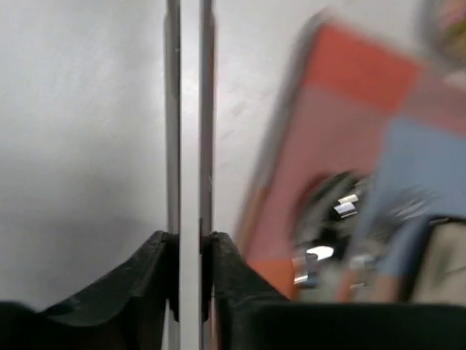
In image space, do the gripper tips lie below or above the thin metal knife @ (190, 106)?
Below.
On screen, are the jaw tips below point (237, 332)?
No.
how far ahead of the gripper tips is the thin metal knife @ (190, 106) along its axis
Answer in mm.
Approximately 95 mm.
